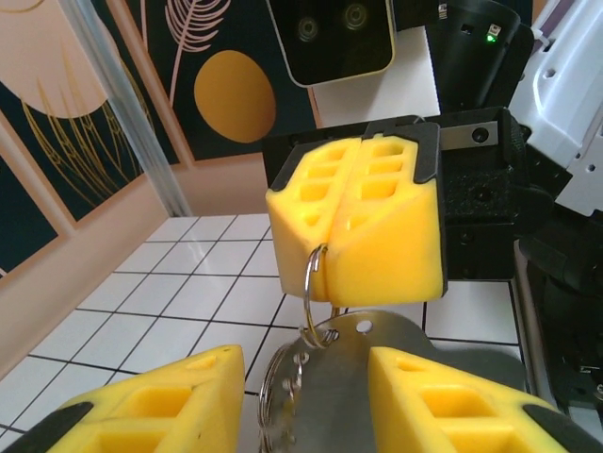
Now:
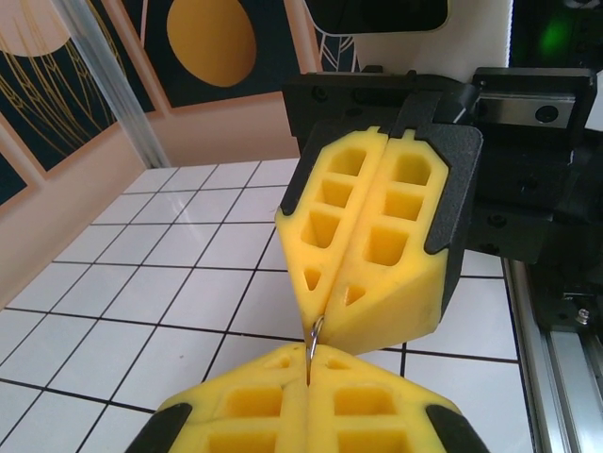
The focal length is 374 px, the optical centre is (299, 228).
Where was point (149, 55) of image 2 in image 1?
[177, 114]
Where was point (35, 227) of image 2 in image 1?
[62, 275]
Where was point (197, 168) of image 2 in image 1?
[217, 217]
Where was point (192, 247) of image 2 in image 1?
[211, 298]
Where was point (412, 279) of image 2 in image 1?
moved
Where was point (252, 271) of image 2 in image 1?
[269, 325]
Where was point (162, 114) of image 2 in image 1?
[186, 167]
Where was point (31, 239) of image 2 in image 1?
[58, 286]
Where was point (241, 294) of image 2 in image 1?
[258, 349]
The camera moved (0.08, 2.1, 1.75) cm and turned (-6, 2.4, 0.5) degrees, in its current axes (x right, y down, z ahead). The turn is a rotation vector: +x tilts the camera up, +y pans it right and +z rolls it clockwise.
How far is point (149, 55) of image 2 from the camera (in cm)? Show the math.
In image 1: (177, 114)
Lens distortion: small
Without the rotation = (177, 114) rotated by (6, -2.4, -0.5) degrees = (153, 69)
Parallax in y = 69 - 55 = 14 px
Pixels from centre = 69 - 228 = -159 px
Depth = (focal length * move down - pixels from centre * move ahead) / parallax = (374 * 2.1 - (-159) * 1.75) / 14 = (785.4 - (-278.25)) / 14 = 1063.65 / 14 = 76.0 cm
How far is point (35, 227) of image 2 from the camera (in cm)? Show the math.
In image 1: (62, 275)
Lens distortion: small
Without the rotation = (62, 275) rotated by (6, -2.4, -0.5) degrees = (42, 239)
Parallax in y = 239 - 227 = 12 px
Pixels from centre = 239 - 228 = 11 px
Depth = (focal length * move down - pixels from centre * move ahead) / parallax = (374 * 2.1 - 11 * 1.75) / 12 = (785.4 - 19.25) / 12 = 766.15 / 12 = 63.8 cm
